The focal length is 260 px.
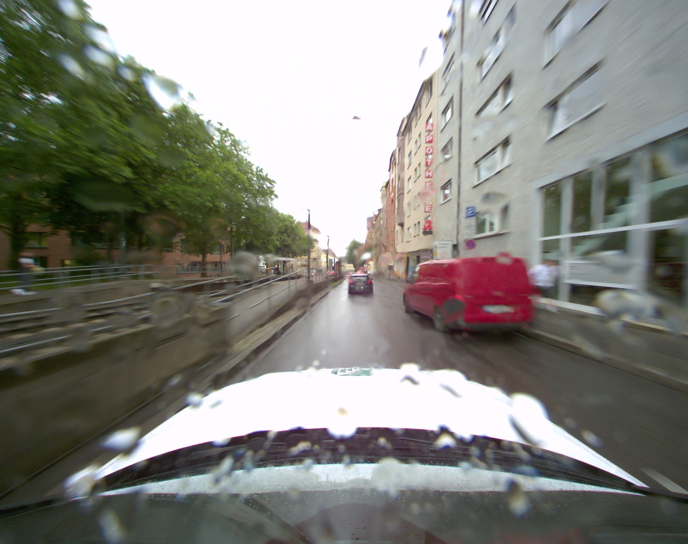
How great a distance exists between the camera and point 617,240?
23.8 feet

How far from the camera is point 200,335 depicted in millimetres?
3533

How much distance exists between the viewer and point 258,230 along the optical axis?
31891 millimetres

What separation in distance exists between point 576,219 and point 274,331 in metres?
10.9

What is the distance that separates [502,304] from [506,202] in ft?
27.8

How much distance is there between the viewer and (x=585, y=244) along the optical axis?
7.56 metres

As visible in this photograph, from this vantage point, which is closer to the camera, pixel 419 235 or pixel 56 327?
pixel 56 327

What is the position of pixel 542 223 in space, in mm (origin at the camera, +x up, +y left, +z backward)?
(1666, -6942, -9243)

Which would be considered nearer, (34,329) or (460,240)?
(34,329)

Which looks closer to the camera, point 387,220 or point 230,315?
point 230,315

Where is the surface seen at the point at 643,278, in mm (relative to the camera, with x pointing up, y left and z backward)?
(-179, -6853, -5990)

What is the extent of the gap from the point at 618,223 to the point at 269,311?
9.63 m

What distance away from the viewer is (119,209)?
56.6ft

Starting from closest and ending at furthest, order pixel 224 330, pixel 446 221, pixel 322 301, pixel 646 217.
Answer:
pixel 224 330 → pixel 646 217 → pixel 322 301 → pixel 446 221

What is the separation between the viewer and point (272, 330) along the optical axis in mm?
5913

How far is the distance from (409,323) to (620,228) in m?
6.10

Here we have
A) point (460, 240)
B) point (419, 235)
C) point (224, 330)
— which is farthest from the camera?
point (419, 235)

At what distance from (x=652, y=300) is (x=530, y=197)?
4.87 m

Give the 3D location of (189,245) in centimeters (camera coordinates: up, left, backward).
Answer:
(335, 2132, -3437)

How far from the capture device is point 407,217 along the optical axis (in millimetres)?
29298

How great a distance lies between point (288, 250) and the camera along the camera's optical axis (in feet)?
209

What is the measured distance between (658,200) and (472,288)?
16.8ft

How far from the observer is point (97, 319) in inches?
337
